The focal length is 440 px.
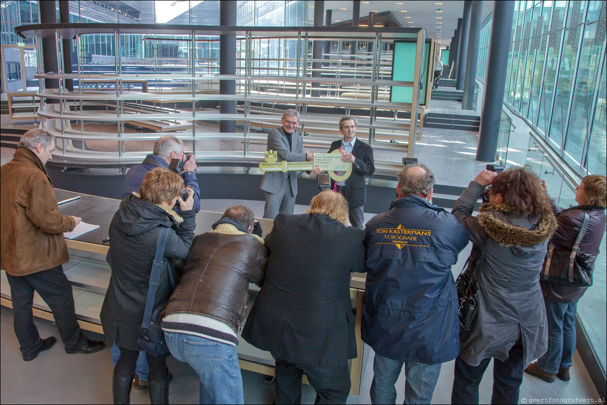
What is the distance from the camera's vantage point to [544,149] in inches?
201

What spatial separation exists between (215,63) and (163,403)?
50.3 feet

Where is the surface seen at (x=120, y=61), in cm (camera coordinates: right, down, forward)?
(-235, -181, 566)

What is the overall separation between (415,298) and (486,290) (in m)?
0.40

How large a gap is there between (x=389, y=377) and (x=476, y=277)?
68 cm

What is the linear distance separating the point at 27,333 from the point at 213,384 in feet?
5.03

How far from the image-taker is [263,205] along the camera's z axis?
6348mm

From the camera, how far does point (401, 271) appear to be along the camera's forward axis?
203 centimetres

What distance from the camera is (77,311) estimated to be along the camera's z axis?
10.1 ft

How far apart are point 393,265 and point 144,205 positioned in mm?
1200

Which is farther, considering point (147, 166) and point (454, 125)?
point (454, 125)

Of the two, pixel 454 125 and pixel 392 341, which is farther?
pixel 454 125

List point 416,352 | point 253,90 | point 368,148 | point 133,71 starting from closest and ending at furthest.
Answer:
point 416,352 < point 368,148 < point 253,90 < point 133,71

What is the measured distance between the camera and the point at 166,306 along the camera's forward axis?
2117 millimetres

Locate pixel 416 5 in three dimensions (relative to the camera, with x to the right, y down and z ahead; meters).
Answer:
(5.30, -9.27, 20.67)

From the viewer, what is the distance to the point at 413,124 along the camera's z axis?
17.6ft

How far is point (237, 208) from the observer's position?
2.41m

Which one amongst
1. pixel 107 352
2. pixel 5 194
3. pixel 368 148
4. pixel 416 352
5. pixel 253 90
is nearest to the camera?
pixel 416 352

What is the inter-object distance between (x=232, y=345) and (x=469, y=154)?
814 cm

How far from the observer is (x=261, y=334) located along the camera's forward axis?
2.15 m

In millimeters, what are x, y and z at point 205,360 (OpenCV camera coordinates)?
(-448, 720, 2008)

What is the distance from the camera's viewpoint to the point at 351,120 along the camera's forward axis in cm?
400
